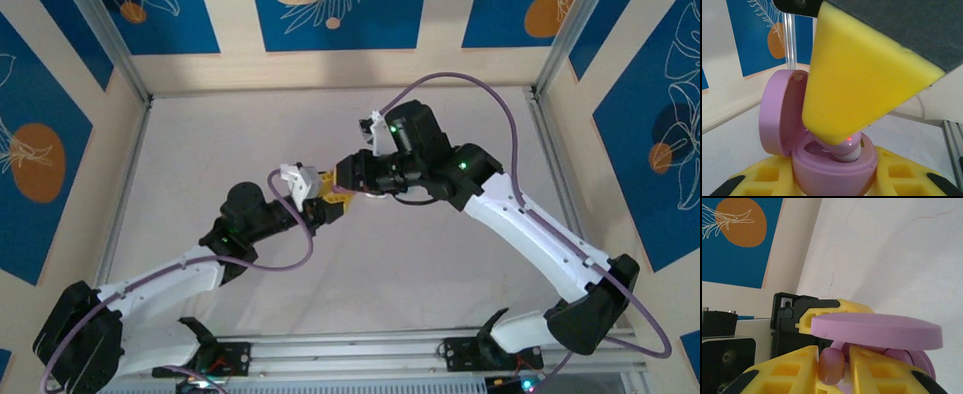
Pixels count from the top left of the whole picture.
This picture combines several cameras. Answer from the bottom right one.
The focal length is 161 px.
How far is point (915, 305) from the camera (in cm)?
34.2
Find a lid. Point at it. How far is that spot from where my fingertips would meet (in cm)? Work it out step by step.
Where the fingertips would meet: at (834, 353), depth: about 9.4 cm
Lid: at (878, 331), depth: about 5.7 cm
Forward = object depth - fingertip depth = 5.7 - 9.4 = -3.7 cm
Right of the fingertips: about 1.5 cm
Down from the fingertips: about -2.1 cm
Straight-line distance = sqrt(forward^2 + right^2 + down^2) = sqrt((-3.7)^2 + 1.5^2 + (-2.1)^2) = 4.5 cm
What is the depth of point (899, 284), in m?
0.372
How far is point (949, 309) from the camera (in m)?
0.298
